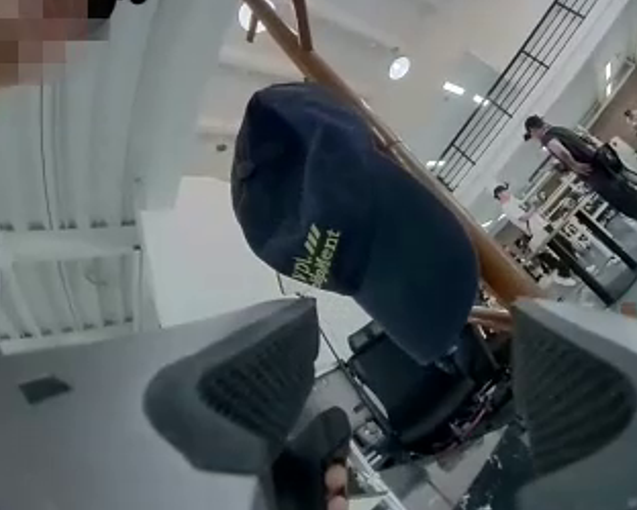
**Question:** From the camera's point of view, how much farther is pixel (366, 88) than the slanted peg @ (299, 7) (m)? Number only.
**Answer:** 5.81

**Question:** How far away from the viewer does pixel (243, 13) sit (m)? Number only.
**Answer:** 3.55

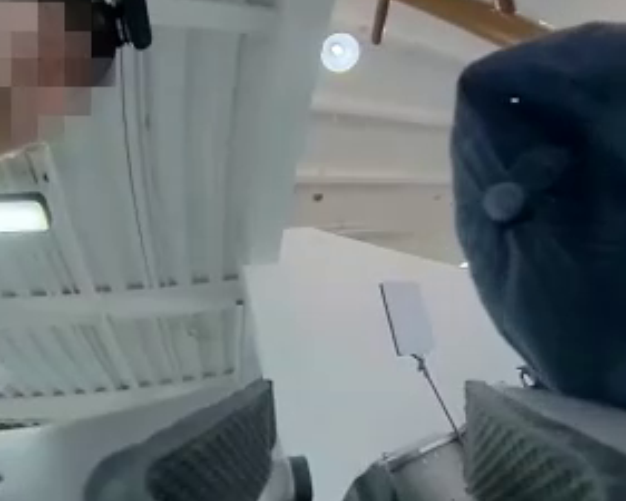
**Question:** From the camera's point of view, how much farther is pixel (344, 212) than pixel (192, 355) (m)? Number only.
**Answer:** 2.94

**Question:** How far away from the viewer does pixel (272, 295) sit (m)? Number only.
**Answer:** 2.40

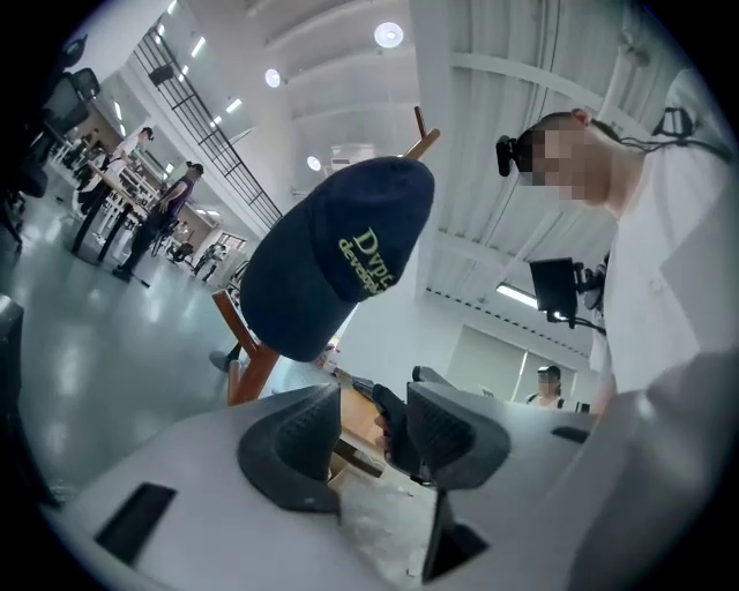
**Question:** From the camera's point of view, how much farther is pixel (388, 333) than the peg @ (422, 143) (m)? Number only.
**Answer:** 3.71

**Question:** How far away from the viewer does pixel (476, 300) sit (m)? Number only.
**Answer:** 3.49

